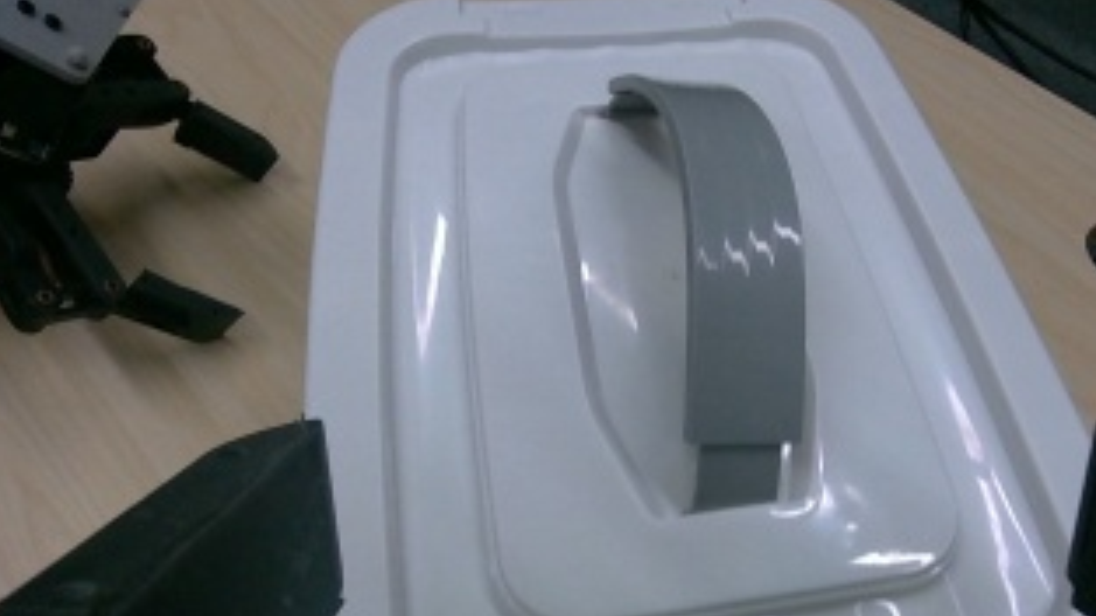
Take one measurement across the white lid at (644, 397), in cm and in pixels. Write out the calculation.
Actual span: about 17.1 cm
Endpoints: (306, 397), (1066, 397)
Span in the image = 1066 - 306 = 760 px
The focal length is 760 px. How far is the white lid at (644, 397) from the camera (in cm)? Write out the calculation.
Depth = focal length * actual span / span in the image = 760 * 17.1 / 760 = 17.1 cm
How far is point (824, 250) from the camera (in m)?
0.197
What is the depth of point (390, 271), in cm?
18.7
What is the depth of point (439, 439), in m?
0.164
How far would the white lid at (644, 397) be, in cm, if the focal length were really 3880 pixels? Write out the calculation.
Depth = focal length * actual span / span in the image = 3880 * 17.1 / 760 = 87.3 cm
